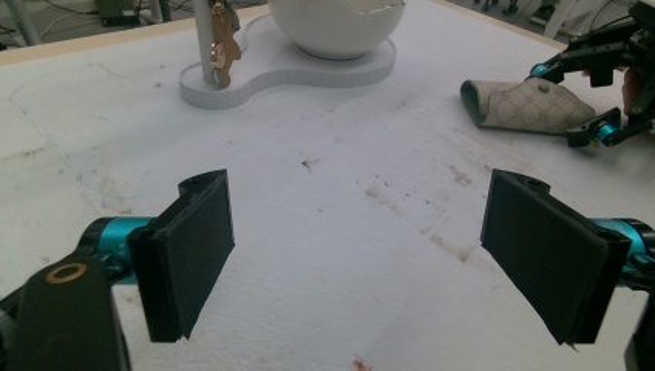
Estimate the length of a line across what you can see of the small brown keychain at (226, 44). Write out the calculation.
Real size ~ 2.0 cm
Endpoints: (212, 44), (237, 44)
Apparent size = 237 - 212 = 25 px
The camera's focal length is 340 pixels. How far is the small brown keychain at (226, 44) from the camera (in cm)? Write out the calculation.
Depth = focal length * real size / apparent size = 340 * 2.0 / 25 = 27.2 cm
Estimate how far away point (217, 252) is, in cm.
9.2
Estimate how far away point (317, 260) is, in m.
0.183
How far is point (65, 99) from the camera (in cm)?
25.5
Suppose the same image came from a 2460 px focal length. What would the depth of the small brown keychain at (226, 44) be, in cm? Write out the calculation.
Depth = focal length * real size / apparent size = 2460 * 2.0 / 25 = 196.8 cm
